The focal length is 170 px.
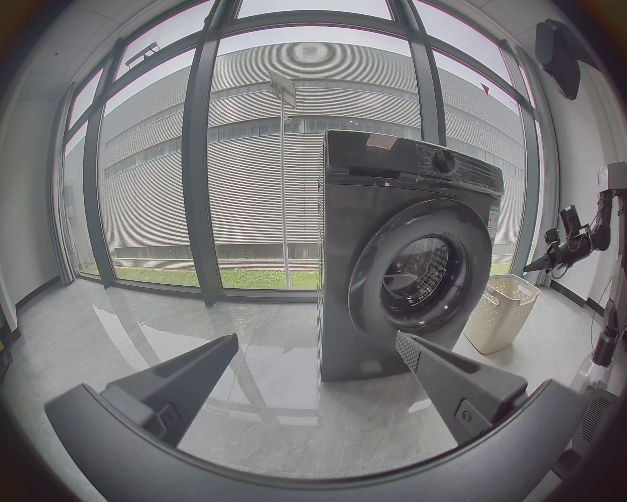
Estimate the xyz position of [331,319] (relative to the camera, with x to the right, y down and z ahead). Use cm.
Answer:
(5.3, 19.0, 45.1)

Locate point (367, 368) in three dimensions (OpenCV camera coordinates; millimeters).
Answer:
(202, 432, 531)

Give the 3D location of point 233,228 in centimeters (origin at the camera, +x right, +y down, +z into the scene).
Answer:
(-50.9, -14.2, 102.5)

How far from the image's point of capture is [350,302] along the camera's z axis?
0.396 metres

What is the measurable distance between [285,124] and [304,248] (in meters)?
0.766

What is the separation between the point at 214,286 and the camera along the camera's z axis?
1.064 m

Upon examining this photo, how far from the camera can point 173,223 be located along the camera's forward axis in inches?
39.37

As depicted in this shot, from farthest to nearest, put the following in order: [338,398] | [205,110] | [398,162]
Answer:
[205,110], [338,398], [398,162]

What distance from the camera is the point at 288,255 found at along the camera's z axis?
3.547ft

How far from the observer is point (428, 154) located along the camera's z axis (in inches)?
12.55

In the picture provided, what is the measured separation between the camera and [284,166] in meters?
0.912

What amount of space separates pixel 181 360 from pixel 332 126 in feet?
3.652

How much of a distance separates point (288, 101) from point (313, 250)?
920 mm

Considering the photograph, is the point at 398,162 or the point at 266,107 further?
the point at 266,107

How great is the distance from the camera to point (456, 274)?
431mm

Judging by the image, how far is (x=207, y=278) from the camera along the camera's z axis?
98.5 centimetres

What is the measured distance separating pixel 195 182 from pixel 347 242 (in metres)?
0.949

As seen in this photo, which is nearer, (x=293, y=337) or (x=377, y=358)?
(x=377, y=358)

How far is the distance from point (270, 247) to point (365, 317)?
2.616 feet

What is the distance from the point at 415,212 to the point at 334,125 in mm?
805

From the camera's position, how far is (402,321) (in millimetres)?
474

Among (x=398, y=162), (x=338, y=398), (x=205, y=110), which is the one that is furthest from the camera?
(x=205, y=110)

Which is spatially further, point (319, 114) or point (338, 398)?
point (319, 114)
